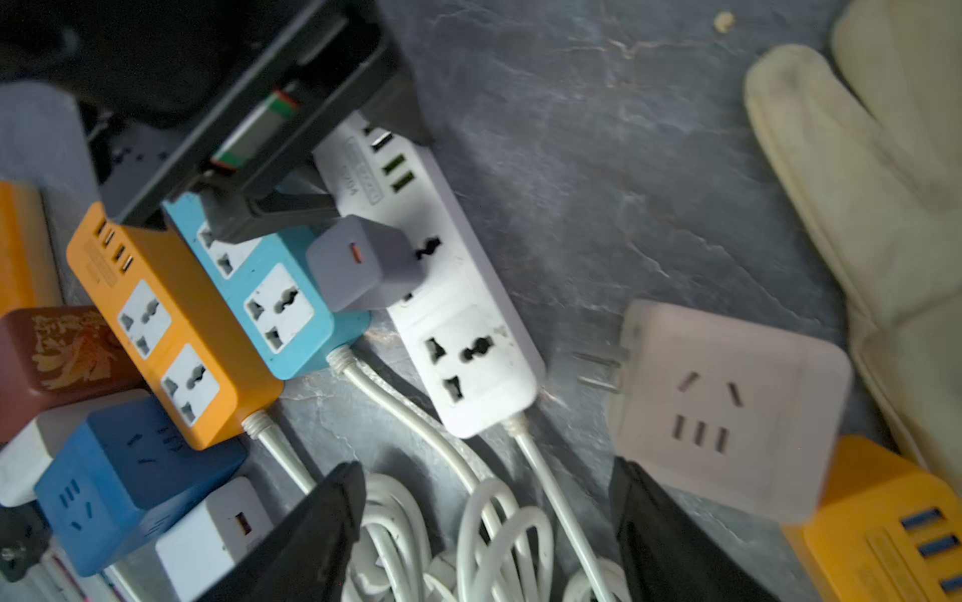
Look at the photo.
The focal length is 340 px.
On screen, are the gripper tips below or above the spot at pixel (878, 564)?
above
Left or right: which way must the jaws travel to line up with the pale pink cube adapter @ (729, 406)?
right
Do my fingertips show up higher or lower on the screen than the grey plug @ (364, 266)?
lower
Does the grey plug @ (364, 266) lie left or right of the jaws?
left
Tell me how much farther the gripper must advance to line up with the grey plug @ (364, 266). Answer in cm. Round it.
6 cm
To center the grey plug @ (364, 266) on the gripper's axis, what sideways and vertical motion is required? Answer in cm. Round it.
5 cm to the left, then 4 cm up
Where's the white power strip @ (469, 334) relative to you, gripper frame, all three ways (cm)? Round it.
1 cm to the left, then 1 cm up, then 7 cm forward
